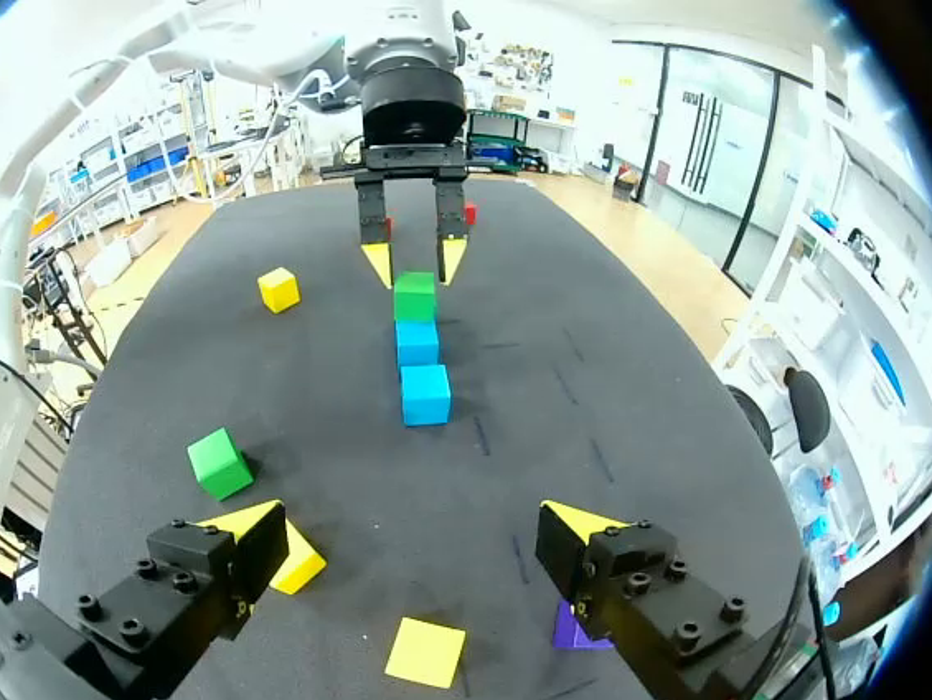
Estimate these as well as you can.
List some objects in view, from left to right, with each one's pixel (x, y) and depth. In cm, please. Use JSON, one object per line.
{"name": "green cube", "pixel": [215, 459], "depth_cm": 18.0}
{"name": "yellow cube", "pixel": [279, 288], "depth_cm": 30.9}
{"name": "yellow cube", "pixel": [302, 562], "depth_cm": 14.8}
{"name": "green cube", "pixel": [414, 294], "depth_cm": 24.7}
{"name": "blue cube", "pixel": [418, 342], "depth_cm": 25.4}
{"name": "yellow cube", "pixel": [423, 652], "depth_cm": 12.0}
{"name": "blue cube", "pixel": [426, 398], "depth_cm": 22.1}
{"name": "purple cube", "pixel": [568, 633], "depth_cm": 13.3}

